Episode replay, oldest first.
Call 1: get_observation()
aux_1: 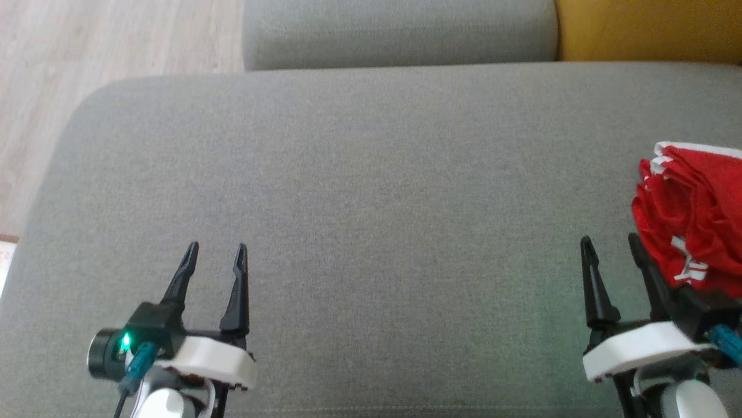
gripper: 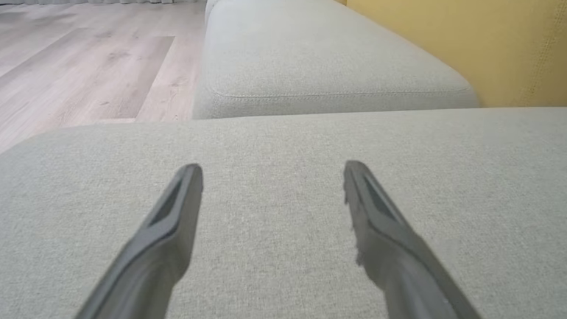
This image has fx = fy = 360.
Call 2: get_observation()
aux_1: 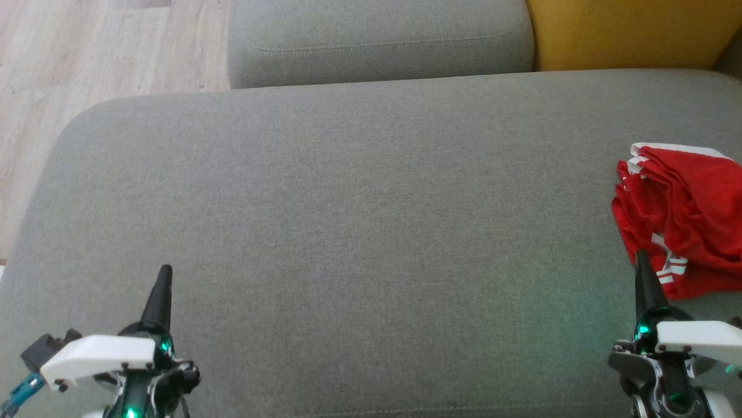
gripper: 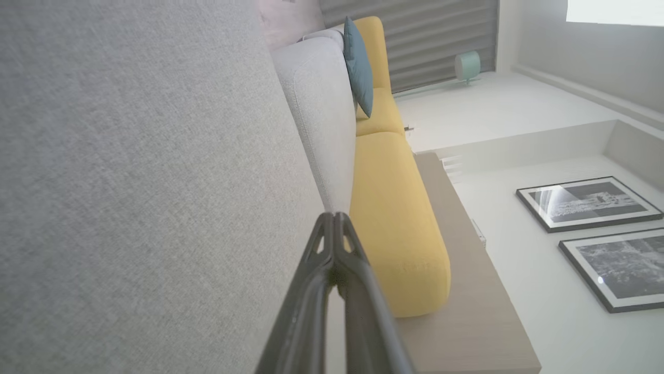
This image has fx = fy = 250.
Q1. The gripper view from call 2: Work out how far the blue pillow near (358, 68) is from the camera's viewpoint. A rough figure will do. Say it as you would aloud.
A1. one hundred fifty-six centimetres

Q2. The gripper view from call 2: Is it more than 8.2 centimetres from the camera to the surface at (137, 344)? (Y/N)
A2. Y

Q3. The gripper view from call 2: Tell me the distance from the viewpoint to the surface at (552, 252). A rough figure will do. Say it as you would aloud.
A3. one hundred twenty-eight centimetres

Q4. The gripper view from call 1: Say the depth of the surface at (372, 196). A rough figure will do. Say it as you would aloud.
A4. nine centimetres

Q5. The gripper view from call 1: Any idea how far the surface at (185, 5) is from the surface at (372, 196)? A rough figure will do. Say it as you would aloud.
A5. three hundred seventy-one centimetres

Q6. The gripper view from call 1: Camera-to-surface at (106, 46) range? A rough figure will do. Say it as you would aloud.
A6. two hundred six centimetres

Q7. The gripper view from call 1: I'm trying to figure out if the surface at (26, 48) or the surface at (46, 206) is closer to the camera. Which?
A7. the surface at (46, 206)

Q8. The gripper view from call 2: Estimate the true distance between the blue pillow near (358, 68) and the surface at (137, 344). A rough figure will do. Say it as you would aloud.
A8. one hundred seventy centimetres

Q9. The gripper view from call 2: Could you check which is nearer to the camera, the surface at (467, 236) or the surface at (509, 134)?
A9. the surface at (467, 236)

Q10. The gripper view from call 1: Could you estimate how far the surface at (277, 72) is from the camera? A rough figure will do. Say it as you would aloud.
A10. sixty-eight centimetres

